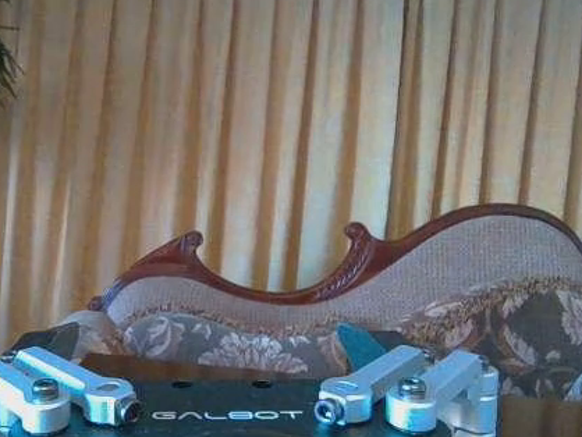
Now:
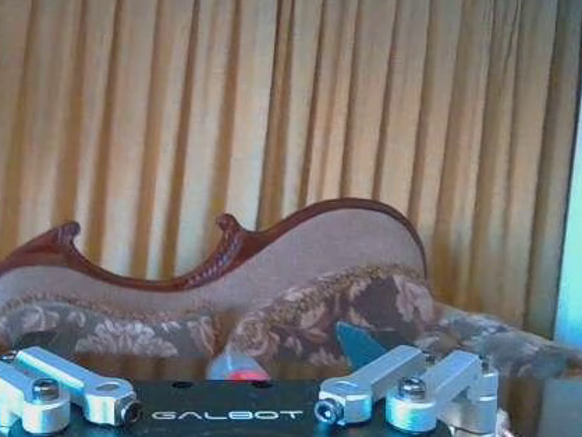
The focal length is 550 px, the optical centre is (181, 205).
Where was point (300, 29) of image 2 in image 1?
[430, 23]
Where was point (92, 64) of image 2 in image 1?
[210, 74]
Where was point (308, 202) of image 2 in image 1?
[444, 209]
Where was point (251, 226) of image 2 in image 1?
[380, 235]
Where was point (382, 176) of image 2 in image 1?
[530, 178]
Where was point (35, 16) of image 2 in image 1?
[154, 29]
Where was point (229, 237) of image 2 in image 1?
[358, 247]
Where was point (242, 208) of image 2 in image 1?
[370, 216]
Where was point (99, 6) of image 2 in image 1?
[216, 15]
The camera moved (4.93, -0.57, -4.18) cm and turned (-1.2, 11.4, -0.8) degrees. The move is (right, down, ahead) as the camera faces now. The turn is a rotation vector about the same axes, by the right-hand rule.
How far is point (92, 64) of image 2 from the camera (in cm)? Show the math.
Same point in image 1: (210, 74)
Lens distortion: small
Without the rotation = (210, 74) rotated by (1.2, -11.4, 0.8) degrees = (102, 60)
Parallax in x = 102 - 92 = 10 px
Pixels from centre = 102 - 181 = -79 px
Depth = (focal length * move right - pixels from centre * move ahead) / parallax = (550 * 4.93 - (-79) * (-4.18)) / 10 = (2711.5 - 330.22) / 10 = 2381.28 / 10 = 238.1 cm
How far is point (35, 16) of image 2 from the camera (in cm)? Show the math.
Same point in image 1: (154, 29)
Lens distortion: small
Without the rotation = (154, 29) rotated by (1.2, -11.4, 0.8) degrees = (44, 10)
Parallax in x = 44 - 35 = 9 px, too small to triangulate
Depth: about 236.9 cm
